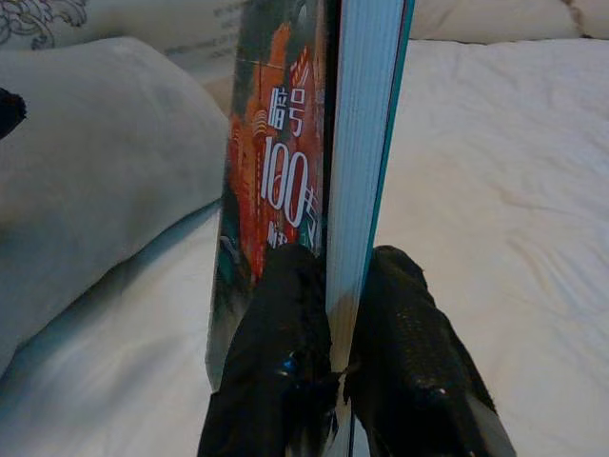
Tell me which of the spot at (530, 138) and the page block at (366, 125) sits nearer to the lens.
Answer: Looks like the page block at (366, 125).
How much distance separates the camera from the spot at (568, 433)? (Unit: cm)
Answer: 23.9 cm, roughly.
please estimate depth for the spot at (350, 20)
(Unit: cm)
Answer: Depth: 6.2 cm.
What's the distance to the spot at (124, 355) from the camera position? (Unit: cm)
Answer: Estimated at 31.0 cm.
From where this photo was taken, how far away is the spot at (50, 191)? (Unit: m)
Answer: Roughly 0.294 m from the viewpoint.
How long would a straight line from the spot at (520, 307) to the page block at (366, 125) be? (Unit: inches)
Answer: Estimated: 12.2 in.
